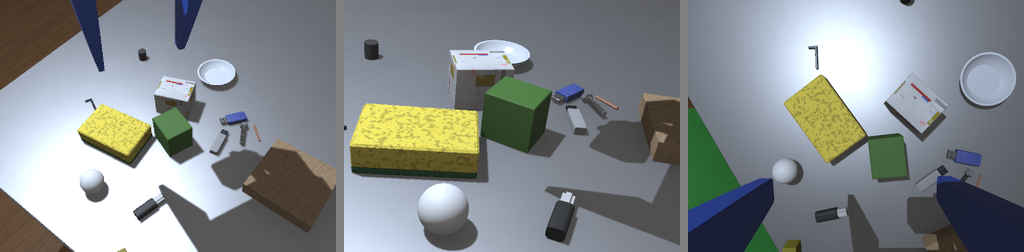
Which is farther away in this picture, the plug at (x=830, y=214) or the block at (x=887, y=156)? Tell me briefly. The plug sits farther back.
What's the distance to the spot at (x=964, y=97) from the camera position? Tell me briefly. 31.6 centimeters from the camera.
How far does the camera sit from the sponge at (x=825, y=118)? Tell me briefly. It's roughly 30.2 centimeters from the lens.
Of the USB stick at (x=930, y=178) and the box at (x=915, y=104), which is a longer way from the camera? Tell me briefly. the USB stick
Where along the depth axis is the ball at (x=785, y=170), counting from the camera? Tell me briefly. Roughly 30.4 centimeters.
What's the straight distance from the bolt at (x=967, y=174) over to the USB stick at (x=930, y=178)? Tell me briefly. roughly 5.5 centimeters
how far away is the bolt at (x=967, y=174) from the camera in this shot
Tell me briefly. 31.1 centimeters from the camera.
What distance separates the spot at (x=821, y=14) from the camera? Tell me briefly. The spot at (x=821, y=14) sits about 32.7 centimeters away.
